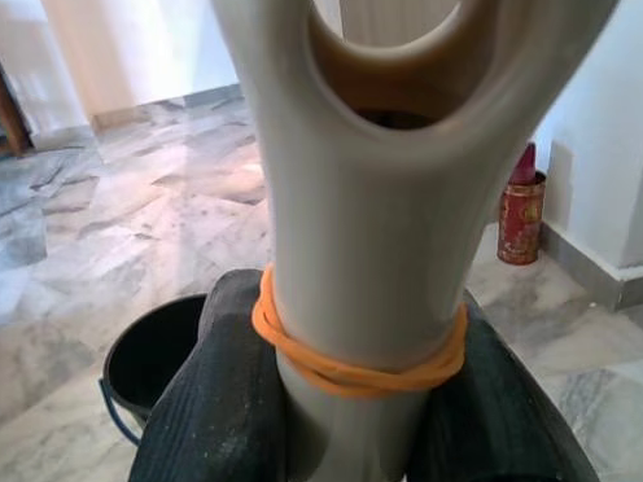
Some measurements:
1. distance camera the surface at [358, 132]
Approx. 0.071 metres
2. i need the depth for the surface at [532, 184]
Approx. 1.263 metres
3. Compare the depth of the surface at [462, 331] and the surface at [582, 354]. Which is farther?
The surface at [582, 354]
